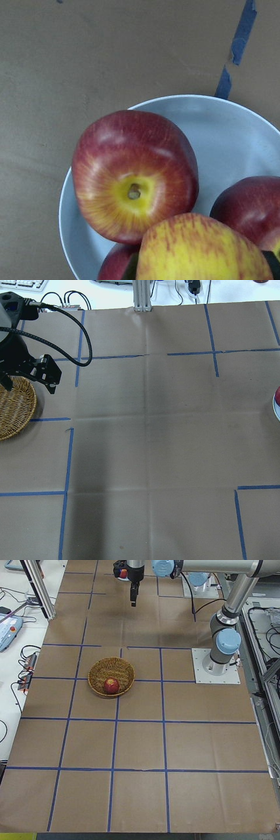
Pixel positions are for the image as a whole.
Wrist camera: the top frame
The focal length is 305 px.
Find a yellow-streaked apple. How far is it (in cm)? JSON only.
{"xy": [204, 269], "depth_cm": 10.5}
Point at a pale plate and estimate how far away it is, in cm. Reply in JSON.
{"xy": [257, 140], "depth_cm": 21.4}
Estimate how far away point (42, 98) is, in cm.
21.8
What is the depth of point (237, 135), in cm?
21.3
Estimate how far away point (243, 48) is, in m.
0.214
